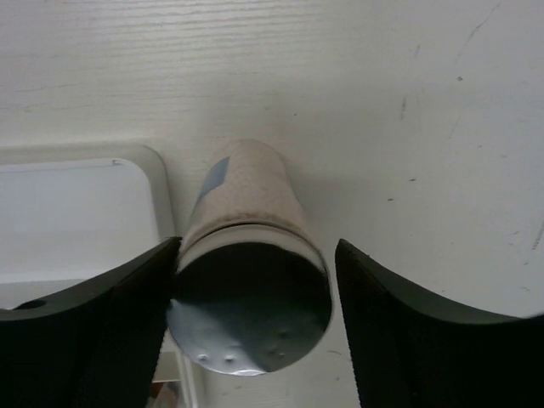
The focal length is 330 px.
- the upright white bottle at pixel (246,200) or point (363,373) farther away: The upright white bottle at pixel (246,200).
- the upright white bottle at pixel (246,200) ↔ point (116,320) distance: 6.0 cm.
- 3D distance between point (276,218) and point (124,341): 6.0 cm.
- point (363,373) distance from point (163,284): 7.7 cm.
